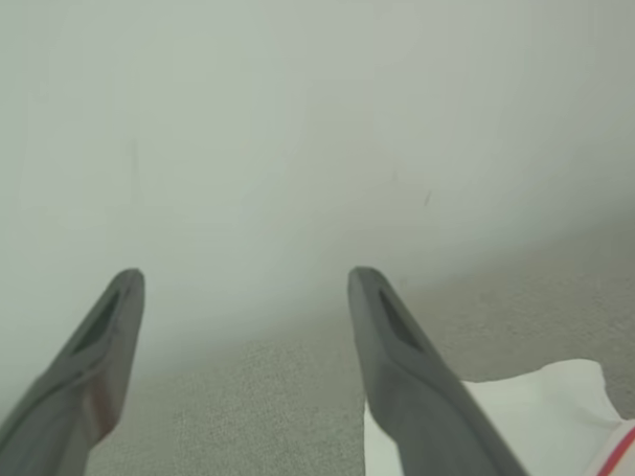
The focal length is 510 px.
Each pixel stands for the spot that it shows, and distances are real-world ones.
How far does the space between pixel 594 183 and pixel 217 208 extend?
0.425 m

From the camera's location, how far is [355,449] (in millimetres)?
277

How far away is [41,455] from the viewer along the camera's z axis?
0.201ft

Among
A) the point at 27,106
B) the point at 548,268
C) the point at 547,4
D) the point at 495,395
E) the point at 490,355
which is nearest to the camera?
the point at 495,395

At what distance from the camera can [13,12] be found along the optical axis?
1.187ft

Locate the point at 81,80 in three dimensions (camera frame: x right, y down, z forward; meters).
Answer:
(-0.191, -0.129, 0.395)

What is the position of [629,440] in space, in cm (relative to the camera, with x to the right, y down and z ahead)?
(15.4, 10.1, 26.6)

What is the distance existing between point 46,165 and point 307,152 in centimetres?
23.3

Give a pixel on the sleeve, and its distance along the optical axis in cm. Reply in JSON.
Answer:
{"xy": [543, 414], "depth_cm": 28.9}

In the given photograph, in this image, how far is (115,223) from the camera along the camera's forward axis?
17.54 inches

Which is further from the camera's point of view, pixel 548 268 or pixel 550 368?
pixel 548 268

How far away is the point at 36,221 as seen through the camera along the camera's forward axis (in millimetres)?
420

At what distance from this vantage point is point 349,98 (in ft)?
1.575

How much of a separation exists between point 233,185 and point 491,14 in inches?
11.03

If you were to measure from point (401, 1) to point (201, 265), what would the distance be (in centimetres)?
29.6

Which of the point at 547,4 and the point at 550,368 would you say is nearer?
the point at 550,368

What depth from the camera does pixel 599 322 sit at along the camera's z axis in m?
0.357

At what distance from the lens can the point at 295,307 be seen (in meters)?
0.545
